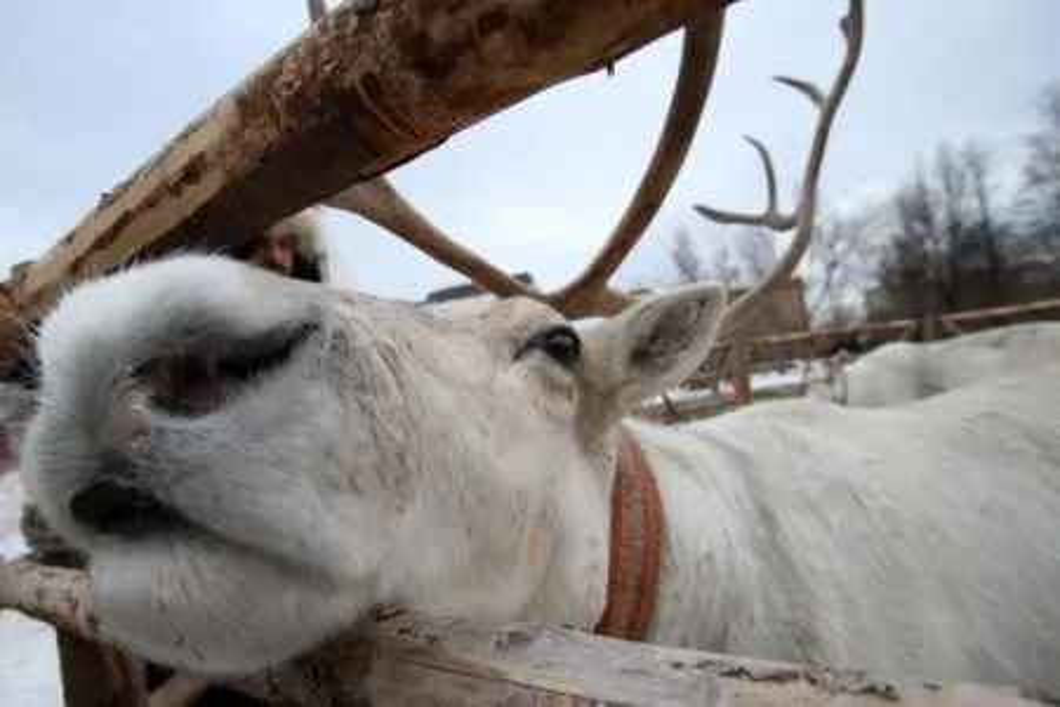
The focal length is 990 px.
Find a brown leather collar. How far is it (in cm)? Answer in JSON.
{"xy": [632, 545], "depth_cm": 78.8}
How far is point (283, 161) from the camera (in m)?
0.596
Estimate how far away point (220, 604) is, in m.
0.486
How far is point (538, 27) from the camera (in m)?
0.500
